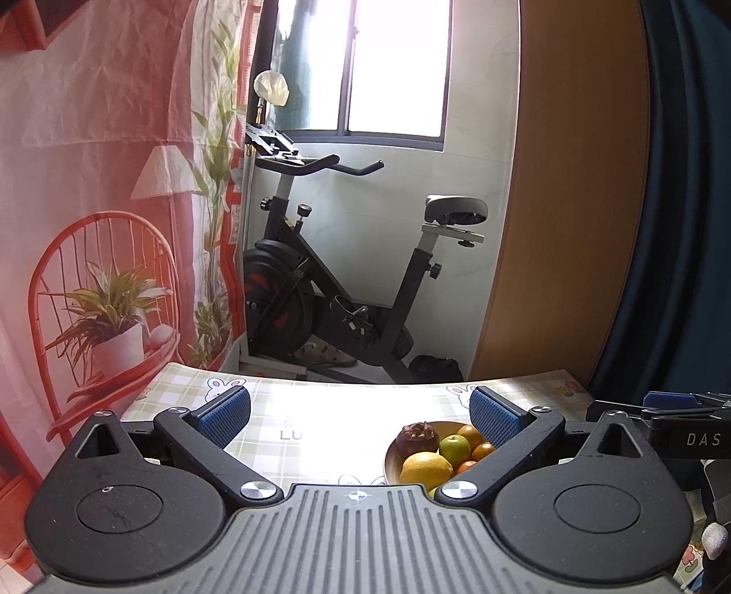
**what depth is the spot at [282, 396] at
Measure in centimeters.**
about 55.9 centimeters

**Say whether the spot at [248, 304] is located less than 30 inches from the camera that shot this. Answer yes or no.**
no

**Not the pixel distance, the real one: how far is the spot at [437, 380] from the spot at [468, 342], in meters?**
about 0.266 meters

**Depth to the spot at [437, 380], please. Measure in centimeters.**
about 131.9 centimeters

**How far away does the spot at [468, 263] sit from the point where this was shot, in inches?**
about 53.4 inches

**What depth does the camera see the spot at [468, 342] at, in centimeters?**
about 146.4 centimeters

